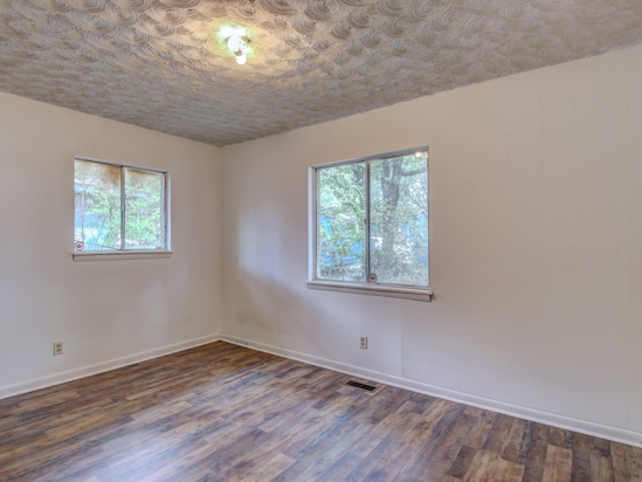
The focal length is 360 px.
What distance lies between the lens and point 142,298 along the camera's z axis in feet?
12.7

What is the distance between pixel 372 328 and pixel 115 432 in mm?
2131

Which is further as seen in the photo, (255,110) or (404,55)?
(255,110)

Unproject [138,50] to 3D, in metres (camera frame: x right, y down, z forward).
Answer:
(-1.16, -1.20, 2.27)

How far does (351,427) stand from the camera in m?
2.49

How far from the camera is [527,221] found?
2.59 metres

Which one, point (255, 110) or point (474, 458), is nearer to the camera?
point (474, 458)

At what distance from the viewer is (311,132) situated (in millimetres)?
3813

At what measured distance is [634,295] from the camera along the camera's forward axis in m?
2.24

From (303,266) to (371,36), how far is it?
2.34m

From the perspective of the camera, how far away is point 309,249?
3856mm

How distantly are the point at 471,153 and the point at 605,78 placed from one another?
0.88m

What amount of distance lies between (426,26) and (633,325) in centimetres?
218

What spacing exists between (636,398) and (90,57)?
4084 millimetres

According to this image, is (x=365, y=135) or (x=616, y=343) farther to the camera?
(x=365, y=135)

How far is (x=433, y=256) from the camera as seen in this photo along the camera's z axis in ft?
9.86

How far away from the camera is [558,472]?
2.00 m

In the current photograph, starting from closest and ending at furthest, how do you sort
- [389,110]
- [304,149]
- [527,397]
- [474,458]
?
[474,458]
[527,397]
[389,110]
[304,149]

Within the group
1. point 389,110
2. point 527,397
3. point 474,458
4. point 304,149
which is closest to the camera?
point 474,458

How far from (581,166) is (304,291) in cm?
260

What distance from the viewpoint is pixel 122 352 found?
3677mm

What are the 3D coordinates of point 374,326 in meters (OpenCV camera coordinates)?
(0.49, 0.79, 3.33)

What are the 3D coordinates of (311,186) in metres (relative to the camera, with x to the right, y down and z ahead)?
(-0.10, -0.58, 3.86)
